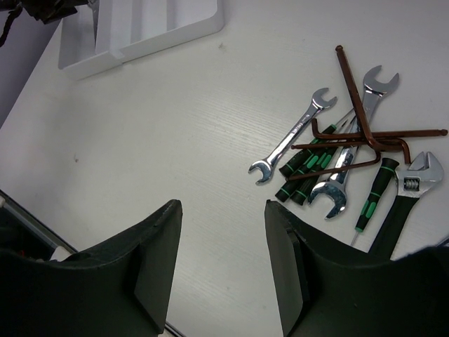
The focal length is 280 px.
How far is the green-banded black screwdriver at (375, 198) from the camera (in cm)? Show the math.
True size ≈ 9.6 cm
Edges: (362, 231), (392, 158)
Size in pixels = √((392 - 362)² + (231 - 158)²) = 79 px
Depth = focal length · true size / size in pixels = 280 · 9.6 / 79 = 34.0 cm
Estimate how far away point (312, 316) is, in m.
0.07
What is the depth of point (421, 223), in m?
0.32
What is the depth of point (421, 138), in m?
0.34
